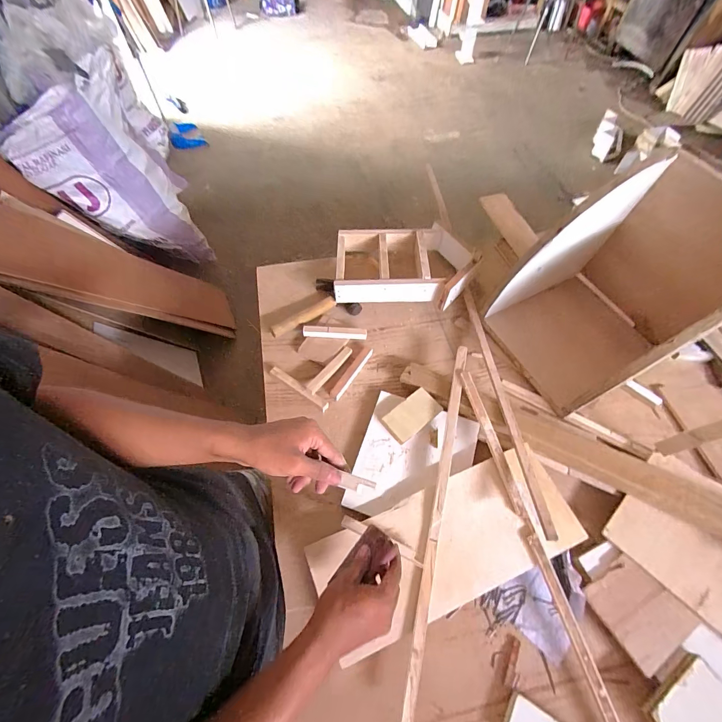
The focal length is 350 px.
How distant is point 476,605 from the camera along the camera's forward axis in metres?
0.55

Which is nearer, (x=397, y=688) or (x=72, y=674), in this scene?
(x=72, y=674)

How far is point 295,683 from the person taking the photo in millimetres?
339

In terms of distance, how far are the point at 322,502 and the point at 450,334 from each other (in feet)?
1.58

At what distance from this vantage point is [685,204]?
689mm

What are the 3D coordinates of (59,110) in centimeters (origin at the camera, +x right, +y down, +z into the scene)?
(-110.5, -91.4, 127.0)

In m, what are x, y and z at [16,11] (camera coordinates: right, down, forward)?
(-1.565, -1.581, 1.587)

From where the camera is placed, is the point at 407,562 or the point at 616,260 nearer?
the point at 407,562

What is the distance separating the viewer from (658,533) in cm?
58.9

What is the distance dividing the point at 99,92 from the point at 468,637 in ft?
8.50

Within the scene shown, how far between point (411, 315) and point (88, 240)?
4.546ft

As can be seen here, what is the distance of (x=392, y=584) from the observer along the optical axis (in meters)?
0.44

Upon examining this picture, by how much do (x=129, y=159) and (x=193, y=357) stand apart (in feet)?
2.92

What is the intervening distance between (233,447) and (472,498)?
42.6 cm

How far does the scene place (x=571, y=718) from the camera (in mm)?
477

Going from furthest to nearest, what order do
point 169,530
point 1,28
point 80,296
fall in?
point 1,28, point 80,296, point 169,530

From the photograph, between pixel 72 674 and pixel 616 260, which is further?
pixel 616 260

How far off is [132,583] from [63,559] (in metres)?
0.07

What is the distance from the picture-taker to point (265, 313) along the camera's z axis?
0.85 metres

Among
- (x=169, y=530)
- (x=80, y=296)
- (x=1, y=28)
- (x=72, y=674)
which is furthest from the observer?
(x=1, y=28)

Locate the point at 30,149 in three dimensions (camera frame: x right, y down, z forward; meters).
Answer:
(-1.268, -0.807, 1.321)

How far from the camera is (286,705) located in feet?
1.07

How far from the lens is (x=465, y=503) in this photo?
1.949 ft
